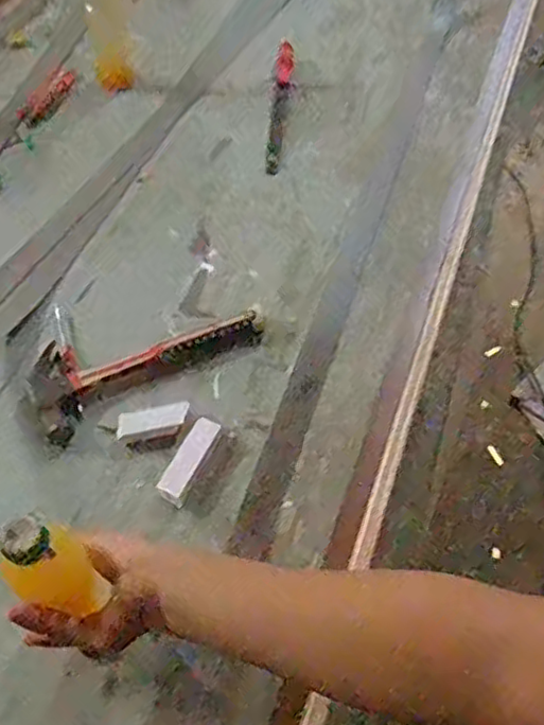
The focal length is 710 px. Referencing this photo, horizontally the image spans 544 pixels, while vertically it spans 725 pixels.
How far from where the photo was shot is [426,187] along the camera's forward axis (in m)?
1.031

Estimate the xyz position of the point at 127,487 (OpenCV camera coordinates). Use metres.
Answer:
(-0.143, 0.125, 0.700)

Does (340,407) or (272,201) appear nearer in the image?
(340,407)

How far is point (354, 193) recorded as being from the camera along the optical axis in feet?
3.360

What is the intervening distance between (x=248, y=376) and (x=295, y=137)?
18.07 inches

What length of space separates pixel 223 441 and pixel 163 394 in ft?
0.275

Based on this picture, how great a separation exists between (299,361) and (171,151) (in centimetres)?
42.4

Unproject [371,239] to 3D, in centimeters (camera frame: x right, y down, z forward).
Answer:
(13.3, -16.2, 96.3)

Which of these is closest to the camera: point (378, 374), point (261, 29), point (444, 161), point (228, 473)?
point (228, 473)

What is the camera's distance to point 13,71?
115.9 centimetres

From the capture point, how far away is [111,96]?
1126 mm

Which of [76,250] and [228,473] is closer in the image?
[228,473]

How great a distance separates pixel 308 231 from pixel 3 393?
17.56 inches

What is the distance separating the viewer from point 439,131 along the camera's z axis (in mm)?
1095

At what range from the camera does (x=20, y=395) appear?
0.763 metres

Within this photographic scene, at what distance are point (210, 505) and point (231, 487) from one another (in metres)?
0.029

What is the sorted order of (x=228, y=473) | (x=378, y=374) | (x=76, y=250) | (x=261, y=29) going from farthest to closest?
1. (x=261, y=29)
2. (x=76, y=250)
3. (x=378, y=374)
4. (x=228, y=473)

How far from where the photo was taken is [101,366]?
0.774 metres

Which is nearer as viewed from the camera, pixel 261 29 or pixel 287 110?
pixel 287 110

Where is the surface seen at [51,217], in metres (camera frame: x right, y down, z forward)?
(-0.287, -0.186, 0.960)

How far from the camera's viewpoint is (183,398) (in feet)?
2.492

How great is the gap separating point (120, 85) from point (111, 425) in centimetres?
63.2

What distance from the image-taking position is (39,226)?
94.9 centimetres
